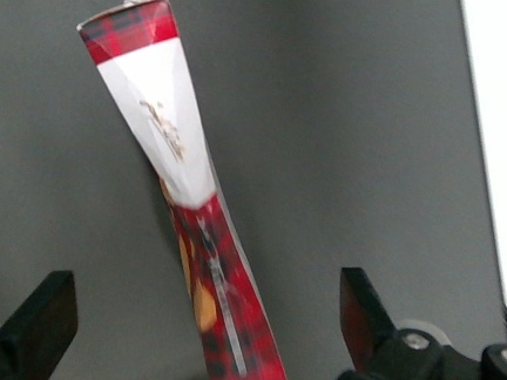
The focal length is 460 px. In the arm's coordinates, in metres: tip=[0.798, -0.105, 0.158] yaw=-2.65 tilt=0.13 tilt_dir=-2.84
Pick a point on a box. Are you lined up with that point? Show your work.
Box: at (182, 192)
Spot straight below the gripper: (197, 221)
Gap right in the picture ~ -0.007 m
Gap up in the picture ~ 0.014 m
Picture right, in the arm's axes = (cos(yaw), sin(yaw)) = (cos(-2.65), sin(-2.65)) = (-0.882, -0.472)
Picture up, in the arm's axes = (-sin(yaw), cos(yaw)) = (0.472, -0.882)
Move = gap right * picture right + gap up * picture up = -0.007 * (-0.882, -0.472) + 0.014 * (0.472, -0.882) = (0.013, -0.009) m
New position = tip + move = (0.798, -0.105) + (0.013, -0.009) = (0.811, -0.114) m
Length of the move = sqrt(0.013**2 + (-0.009)**2) = 0.016 m
Lined up (within 0.02 m)? 0.016 < 0.02, so yes
